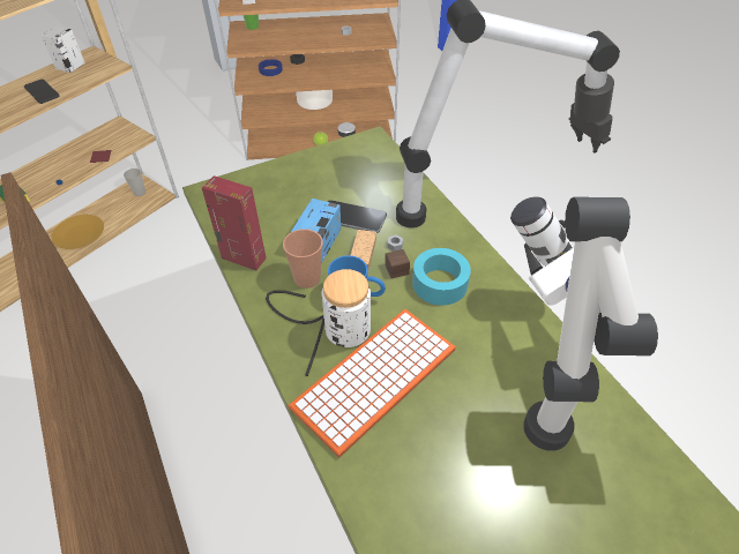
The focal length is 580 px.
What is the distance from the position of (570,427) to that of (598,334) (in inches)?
8.48

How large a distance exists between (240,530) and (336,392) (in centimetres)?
82.6

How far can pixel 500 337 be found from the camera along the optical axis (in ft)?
3.653

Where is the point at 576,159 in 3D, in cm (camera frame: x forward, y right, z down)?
(269.2, 96.5, -54.6)

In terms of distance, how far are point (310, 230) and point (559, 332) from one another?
529 millimetres

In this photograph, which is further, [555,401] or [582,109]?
[582,109]

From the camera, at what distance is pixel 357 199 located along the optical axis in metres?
1.381

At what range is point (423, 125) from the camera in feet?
3.711

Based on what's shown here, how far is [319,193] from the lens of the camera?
139.6 centimetres

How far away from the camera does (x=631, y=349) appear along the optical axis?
78.3 cm

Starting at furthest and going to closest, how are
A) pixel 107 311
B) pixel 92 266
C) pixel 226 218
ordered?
pixel 92 266 > pixel 107 311 > pixel 226 218

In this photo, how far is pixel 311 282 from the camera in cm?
118.3

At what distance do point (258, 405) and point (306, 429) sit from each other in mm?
917

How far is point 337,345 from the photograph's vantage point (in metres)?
1.095

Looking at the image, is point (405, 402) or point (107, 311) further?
point (107, 311)

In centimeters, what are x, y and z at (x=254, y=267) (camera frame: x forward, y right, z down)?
(122.2, -24.3, -2.1)

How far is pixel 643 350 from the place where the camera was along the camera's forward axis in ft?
2.571
